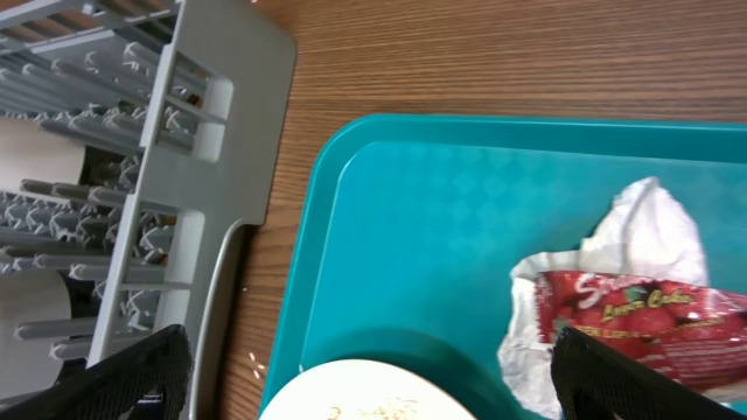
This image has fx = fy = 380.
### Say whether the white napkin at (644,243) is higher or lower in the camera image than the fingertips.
higher

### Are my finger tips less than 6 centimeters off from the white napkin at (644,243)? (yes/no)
no

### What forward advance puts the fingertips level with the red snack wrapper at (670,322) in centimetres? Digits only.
5.2

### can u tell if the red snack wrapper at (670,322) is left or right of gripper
right

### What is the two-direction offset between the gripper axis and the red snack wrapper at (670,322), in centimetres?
right by 12.5, then down by 3.7

